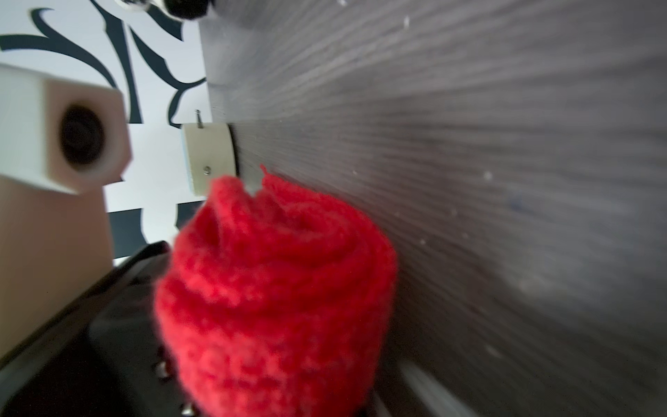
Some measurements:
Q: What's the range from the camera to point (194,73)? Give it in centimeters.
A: 50.4 cm
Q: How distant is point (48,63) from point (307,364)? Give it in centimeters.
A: 65.3 cm
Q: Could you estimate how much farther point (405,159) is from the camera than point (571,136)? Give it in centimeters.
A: 2.3 cm
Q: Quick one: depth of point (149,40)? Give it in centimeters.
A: 46.4 cm
